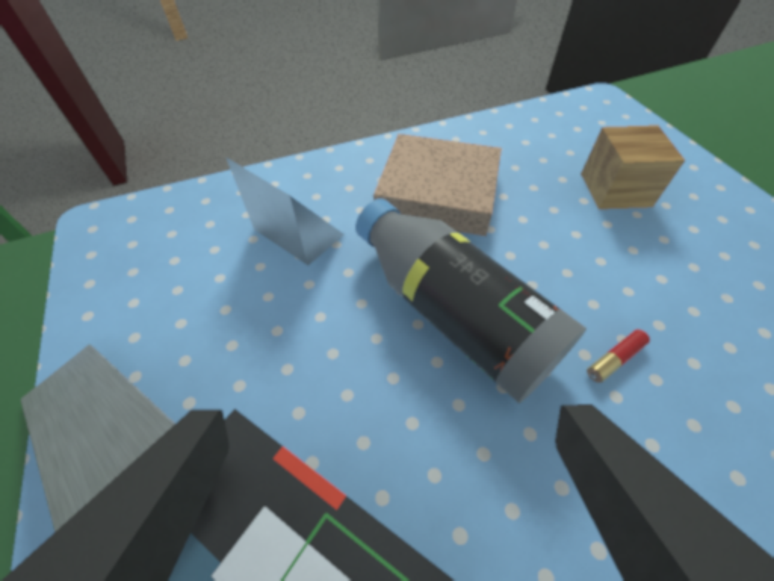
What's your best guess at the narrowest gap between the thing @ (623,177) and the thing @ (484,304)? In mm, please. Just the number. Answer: 129
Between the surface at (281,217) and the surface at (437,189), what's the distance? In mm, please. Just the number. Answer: 114
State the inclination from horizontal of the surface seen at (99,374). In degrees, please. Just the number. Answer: 31
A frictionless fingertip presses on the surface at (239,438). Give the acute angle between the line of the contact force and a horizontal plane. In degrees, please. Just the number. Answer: 90
